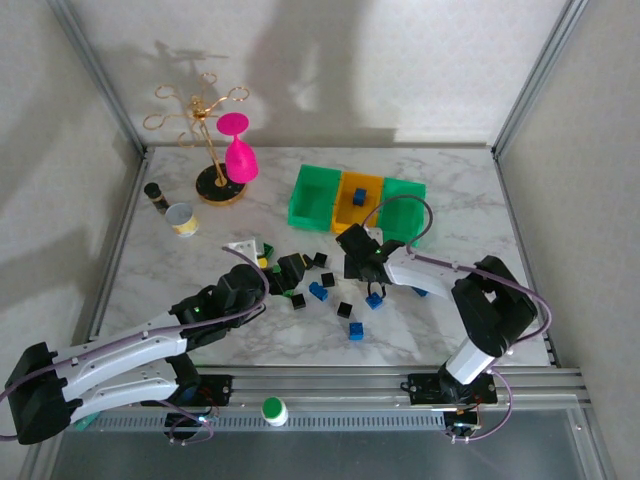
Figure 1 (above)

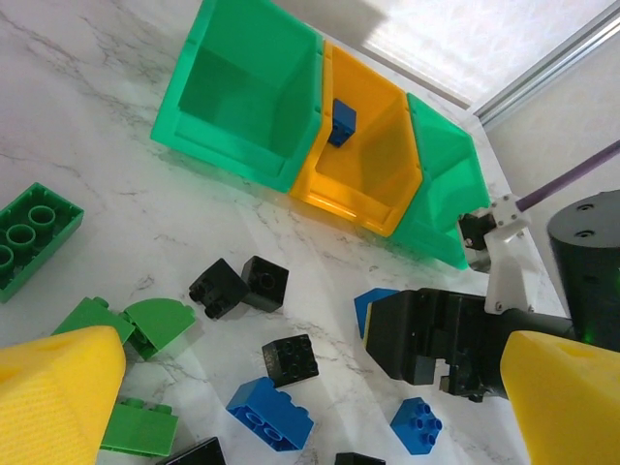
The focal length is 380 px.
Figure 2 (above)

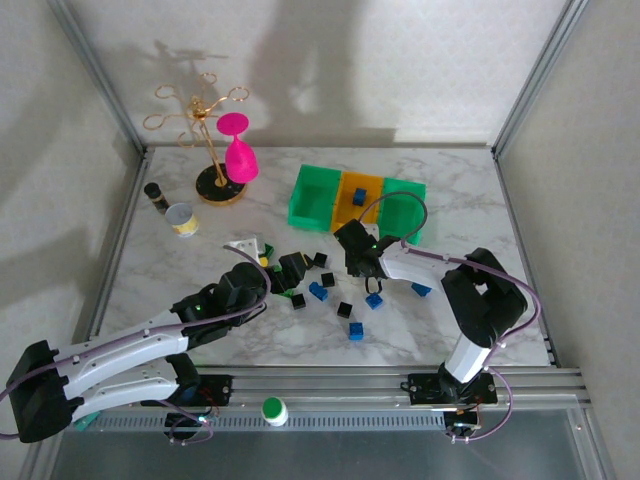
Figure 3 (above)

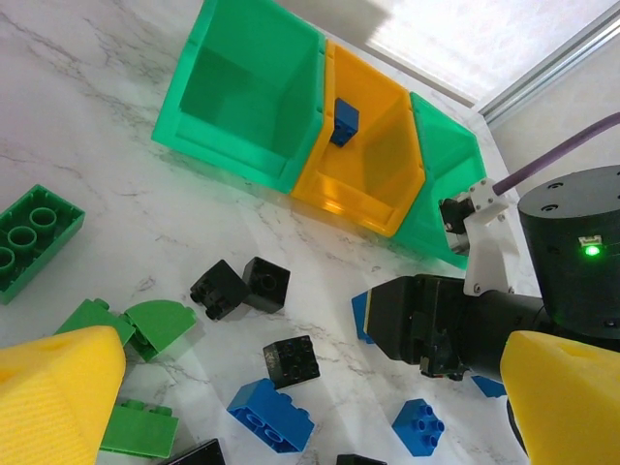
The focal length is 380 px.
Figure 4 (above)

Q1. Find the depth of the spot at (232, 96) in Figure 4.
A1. 38.9 cm

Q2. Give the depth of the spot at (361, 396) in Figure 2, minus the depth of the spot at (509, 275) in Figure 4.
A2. 5.7 cm

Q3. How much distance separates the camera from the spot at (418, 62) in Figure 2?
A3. 69.4 cm

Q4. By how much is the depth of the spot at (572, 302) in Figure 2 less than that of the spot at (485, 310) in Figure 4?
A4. 6.6 cm

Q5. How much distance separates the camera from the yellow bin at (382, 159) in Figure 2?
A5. 42.6 cm

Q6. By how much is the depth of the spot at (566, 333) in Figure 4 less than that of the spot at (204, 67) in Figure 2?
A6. 20.1 cm

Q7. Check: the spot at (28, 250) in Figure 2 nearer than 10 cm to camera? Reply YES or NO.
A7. NO

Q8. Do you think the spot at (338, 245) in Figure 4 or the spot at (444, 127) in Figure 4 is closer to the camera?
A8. the spot at (338, 245) in Figure 4

